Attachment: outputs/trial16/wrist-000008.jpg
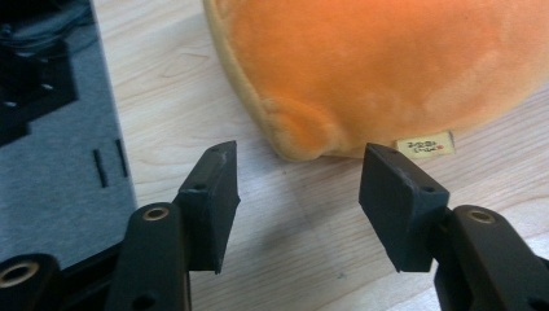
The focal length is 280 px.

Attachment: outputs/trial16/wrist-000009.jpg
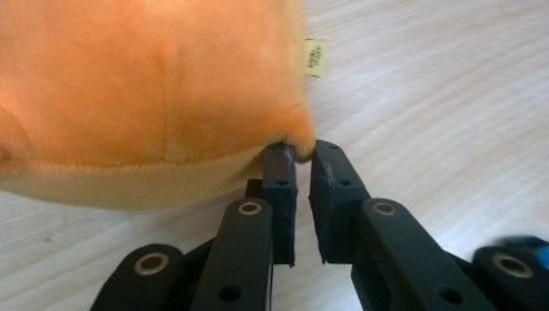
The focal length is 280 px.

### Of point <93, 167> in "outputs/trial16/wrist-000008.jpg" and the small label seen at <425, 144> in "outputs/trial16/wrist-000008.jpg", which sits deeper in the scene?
point <93, 167> in "outputs/trial16/wrist-000008.jpg"

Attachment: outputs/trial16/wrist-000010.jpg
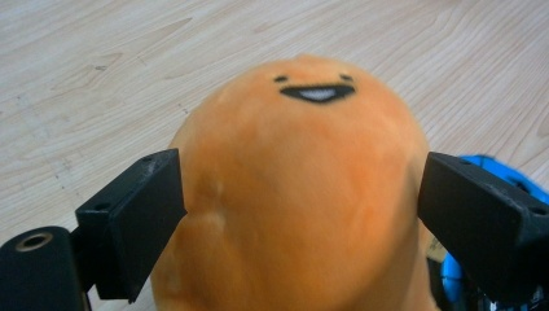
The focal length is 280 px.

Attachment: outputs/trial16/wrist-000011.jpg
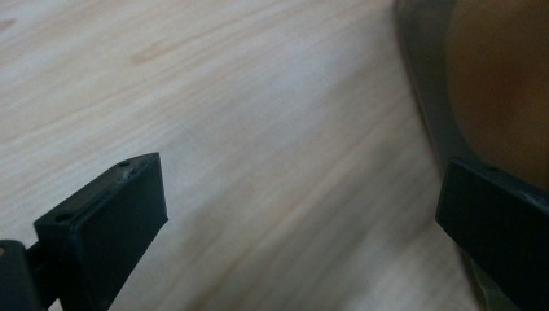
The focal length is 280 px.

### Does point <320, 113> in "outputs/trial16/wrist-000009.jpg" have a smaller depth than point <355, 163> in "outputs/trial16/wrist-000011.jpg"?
nope

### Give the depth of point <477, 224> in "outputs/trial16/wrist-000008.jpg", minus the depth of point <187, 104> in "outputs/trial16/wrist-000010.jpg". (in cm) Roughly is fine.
-16 cm

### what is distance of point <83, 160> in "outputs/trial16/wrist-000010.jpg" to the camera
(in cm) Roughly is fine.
roughly 20 cm

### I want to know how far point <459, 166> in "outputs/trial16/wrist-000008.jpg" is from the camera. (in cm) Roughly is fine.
roughly 13 cm

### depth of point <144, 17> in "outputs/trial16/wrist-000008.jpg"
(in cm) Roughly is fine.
roughly 20 cm

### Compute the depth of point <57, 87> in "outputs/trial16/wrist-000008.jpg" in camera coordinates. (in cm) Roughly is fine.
roughly 106 cm

